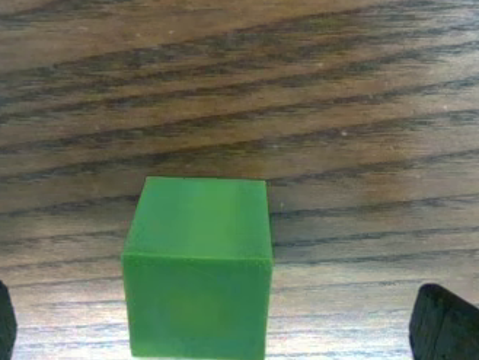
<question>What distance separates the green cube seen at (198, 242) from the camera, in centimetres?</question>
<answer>8.4 centimetres</answer>
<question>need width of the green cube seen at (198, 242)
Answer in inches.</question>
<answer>1.0 inches</answer>
